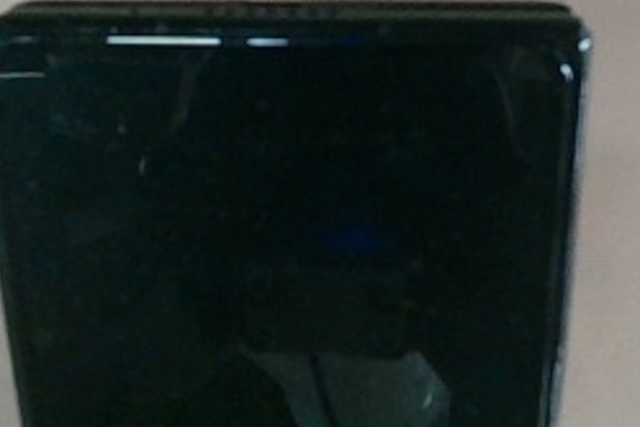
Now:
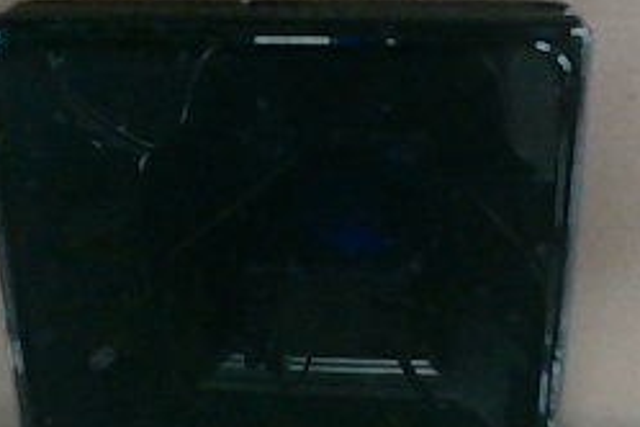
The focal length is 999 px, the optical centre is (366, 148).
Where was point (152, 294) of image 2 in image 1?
moved
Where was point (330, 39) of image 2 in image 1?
moved
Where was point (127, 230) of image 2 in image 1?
moved
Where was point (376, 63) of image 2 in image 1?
moved
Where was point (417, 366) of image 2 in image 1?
moved
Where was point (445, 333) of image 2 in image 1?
moved
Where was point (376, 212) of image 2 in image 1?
moved
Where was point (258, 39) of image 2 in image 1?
moved
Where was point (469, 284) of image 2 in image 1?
moved
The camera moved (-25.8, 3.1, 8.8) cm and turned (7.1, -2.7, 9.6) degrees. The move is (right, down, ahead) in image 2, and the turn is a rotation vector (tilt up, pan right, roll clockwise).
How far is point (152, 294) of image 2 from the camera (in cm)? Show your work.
Same point in image 1: it moved, so can't triangulate
Depth by eye ≈ 11.8 cm
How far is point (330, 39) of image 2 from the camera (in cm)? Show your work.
Same point in image 1: it moved, so can't triangulate
Depth by eye ≈ 10.7 cm
